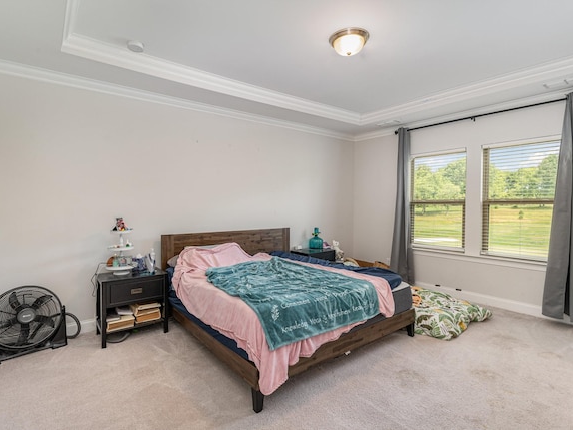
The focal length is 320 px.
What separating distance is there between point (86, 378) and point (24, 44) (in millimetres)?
2673

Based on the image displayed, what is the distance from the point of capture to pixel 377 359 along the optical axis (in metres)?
2.75

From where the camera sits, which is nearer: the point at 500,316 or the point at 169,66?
the point at 169,66

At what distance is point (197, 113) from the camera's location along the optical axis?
398 centimetres

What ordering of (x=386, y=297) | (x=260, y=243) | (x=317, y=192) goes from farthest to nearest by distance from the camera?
(x=317, y=192), (x=260, y=243), (x=386, y=297)

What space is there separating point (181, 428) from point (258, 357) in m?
0.59

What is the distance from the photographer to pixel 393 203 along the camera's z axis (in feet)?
17.2

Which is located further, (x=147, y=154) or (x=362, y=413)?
(x=147, y=154)

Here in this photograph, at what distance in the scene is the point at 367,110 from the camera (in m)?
4.76

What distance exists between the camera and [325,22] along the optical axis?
247cm

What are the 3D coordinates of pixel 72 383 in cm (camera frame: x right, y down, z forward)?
(-158, 124, 231)

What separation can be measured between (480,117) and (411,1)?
2664 millimetres

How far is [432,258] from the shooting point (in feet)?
15.8

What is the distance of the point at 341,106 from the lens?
14.9ft

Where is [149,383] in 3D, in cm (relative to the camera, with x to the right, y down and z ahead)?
(-102, 125, 234)

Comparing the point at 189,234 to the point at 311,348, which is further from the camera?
the point at 189,234

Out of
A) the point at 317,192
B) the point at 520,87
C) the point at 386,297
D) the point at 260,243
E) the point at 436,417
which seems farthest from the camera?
the point at 317,192

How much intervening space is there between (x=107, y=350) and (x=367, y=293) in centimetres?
237

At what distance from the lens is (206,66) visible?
3204mm

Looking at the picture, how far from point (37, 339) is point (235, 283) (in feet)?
6.05

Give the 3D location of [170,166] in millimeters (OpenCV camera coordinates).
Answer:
(-1387, -576, 3780)

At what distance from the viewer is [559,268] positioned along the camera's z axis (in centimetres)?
354

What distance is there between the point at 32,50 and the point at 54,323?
2.37 metres
